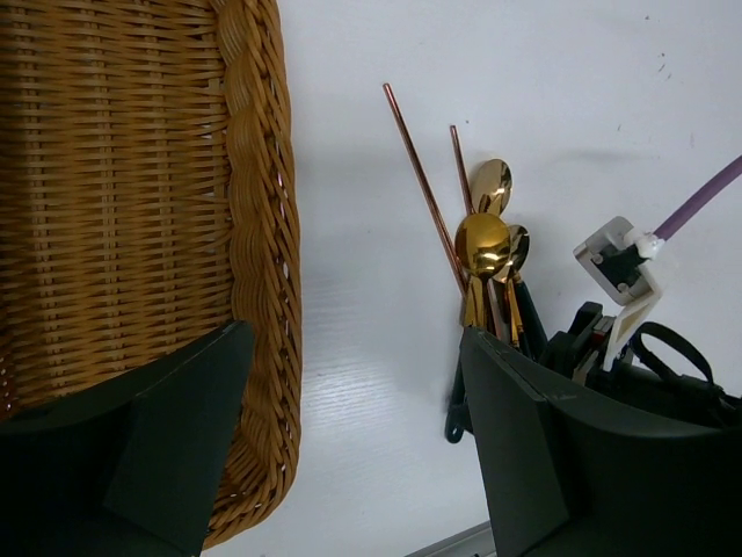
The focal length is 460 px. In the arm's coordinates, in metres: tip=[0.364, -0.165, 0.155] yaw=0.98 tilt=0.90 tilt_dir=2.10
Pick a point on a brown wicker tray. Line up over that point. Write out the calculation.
Brown wicker tray: at (151, 219)
Where the gripper would land: (278, 301)
Gap right in the image ≈ -0.052 m
Gap up in the image ≈ 0.040 m
Image right, in the arm's axes = (cos(yaw), sin(yaw)) = (cos(0.98), sin(0.98)) = (0.557, 0.830)
Image up, in the arm's axes = (-sin(yaw), cos(yaw)) = (-0.830, 0.557)
Move = gap right × image right + gap up × image up = -0.052 × (0.557, 0.830) + 0.040 × (-0.830, 0.557) = (-0.062, -0.021) m
New position = tip + move = (0.364, -0.165) + (-0.062, -0.021) = (0.302, -0.186) m
Distance to move = √((-0.062)² + (-0.021)²) = 0.065 m
Lined up before moving (within 0.02 m)? 0.065 ≥ 0.02, so no
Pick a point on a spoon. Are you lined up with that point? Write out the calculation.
Spoon: at (493, 179)
Where the gripper would land: (278, 301)
Gap right in the image ≈ 0.171 m
Gap up in the image ≈ 0.075 m
Image right, in the arm's axes = (cos(yaw), sin(yaw)) = (cos(0.98), sin(0.98)) = (0.557, 0.830)
Image up, in the arm's axes = (-sin(yaw), cos(yaw)) = (-0.830, 0.557)
Move = gap right × image right + gap up × image up = 0.171 × (0.557, 0.830) + 0.075 × (-0.830, 0.557) = (0.033, 0.184) m
New position = tip + move = (0.364, -0.165) + (0.033, 0.184) = (0.397, 0.019) m
Distance to move = √(0.033² + 0.184²) = 0.187 m
Lined up (within 0.02 m)? 0.187 ≥ 0.02, so no
